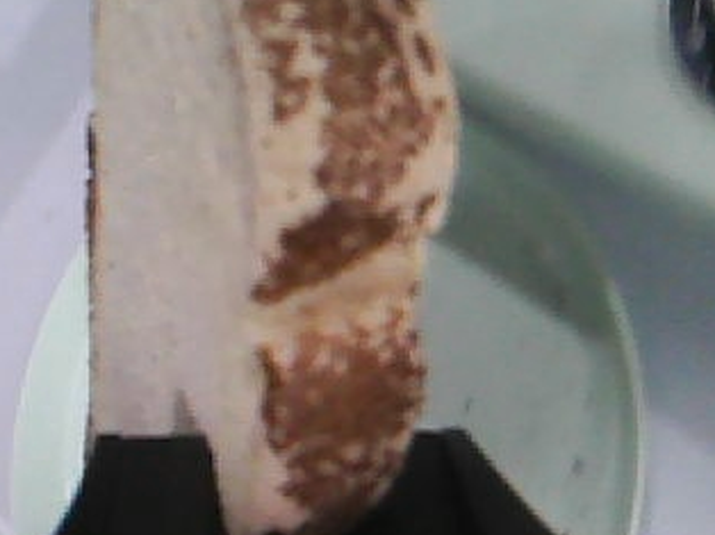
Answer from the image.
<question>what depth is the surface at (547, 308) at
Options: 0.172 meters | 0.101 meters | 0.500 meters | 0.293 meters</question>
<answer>0.293 meters</answer>
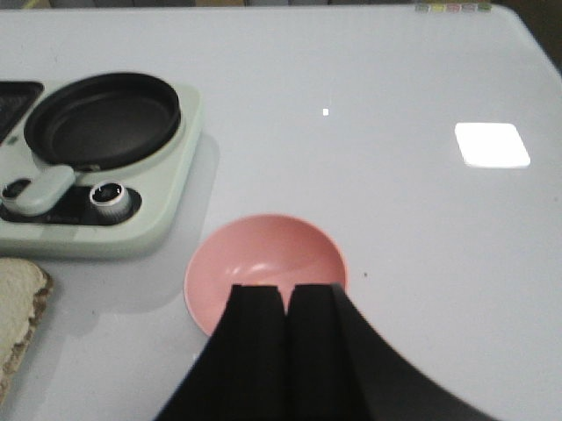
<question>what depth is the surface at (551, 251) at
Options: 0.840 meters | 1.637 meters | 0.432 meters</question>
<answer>0.432 meters</answer>
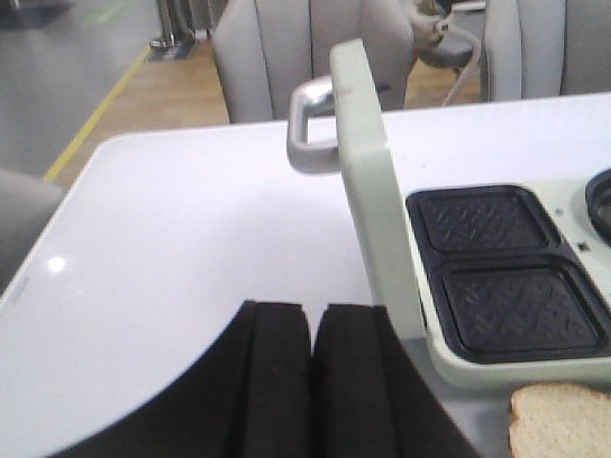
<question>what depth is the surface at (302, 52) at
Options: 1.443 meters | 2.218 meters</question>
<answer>1.443 meters</answer>
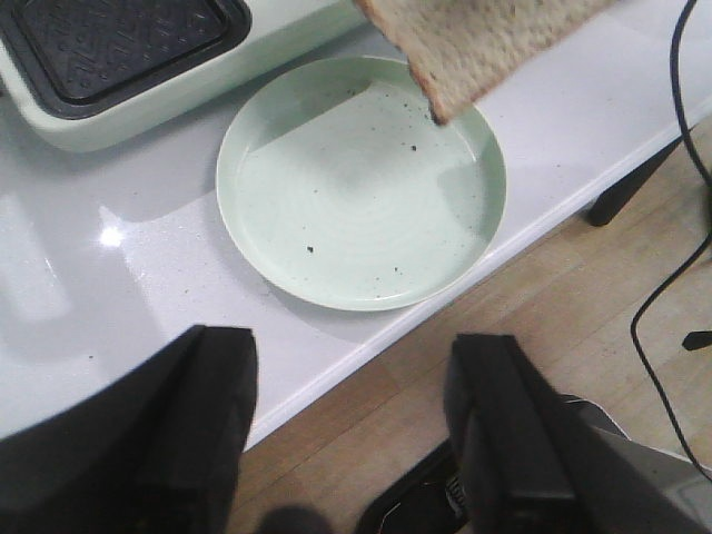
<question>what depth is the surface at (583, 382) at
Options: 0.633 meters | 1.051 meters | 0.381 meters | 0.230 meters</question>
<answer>1.051 meters</answer>
